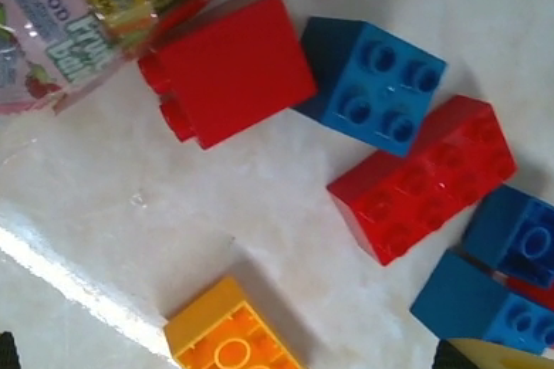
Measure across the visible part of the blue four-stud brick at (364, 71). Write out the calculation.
True span ≈ 3.2 cm
Edge pixels: (339, 132), (383, 30)
Span in pixels = √((383 − 339)² + (132 − 30)²) = 111 px
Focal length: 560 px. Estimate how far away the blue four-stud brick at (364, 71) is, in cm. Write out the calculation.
Depth = focal length × true span ÷ span in pixels = 560 × 3.2 ÷ 111 = 16.1 cm
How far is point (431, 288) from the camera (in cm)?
23.3
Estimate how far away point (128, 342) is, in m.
0.208
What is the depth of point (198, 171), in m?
0.196
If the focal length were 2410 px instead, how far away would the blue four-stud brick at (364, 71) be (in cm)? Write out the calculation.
Depth = focal length × true span ÷ span in pixels = 2410 × 3.2 ÷ 111 = 69.5 cm
